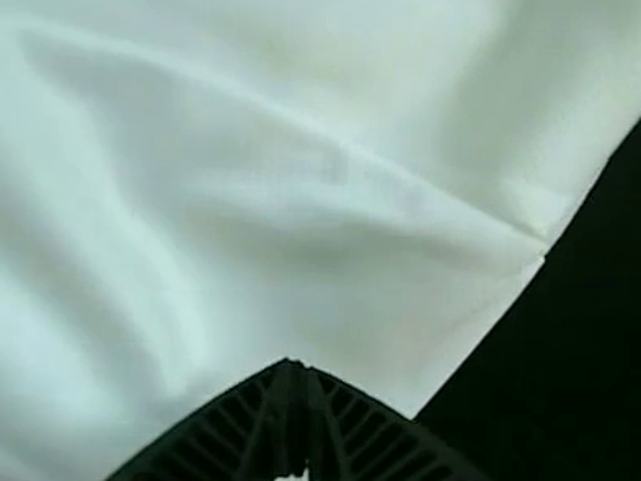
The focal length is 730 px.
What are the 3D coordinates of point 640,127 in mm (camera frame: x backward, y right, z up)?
(-138, 61, 21)

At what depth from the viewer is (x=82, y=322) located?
13.0cm

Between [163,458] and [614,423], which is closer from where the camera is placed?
[163,458]

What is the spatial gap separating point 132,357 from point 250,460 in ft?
0.125

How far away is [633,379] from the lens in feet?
0.475

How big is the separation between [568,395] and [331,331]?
5.1 centimetres

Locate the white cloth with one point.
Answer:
(145, 118)

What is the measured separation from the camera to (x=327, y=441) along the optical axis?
0.109m

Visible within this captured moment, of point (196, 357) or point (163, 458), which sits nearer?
point (163, 458)

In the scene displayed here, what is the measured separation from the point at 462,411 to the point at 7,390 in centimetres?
8.3

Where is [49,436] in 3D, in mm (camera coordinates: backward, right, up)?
(-130, -47, -34)

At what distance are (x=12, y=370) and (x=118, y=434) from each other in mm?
21

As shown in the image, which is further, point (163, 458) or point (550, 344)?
point (550, 344)

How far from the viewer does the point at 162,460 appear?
0.101 metres

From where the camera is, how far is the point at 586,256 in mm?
140

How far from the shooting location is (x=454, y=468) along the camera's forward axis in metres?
0.099

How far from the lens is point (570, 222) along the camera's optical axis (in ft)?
0.455

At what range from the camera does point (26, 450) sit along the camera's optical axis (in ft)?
0.430
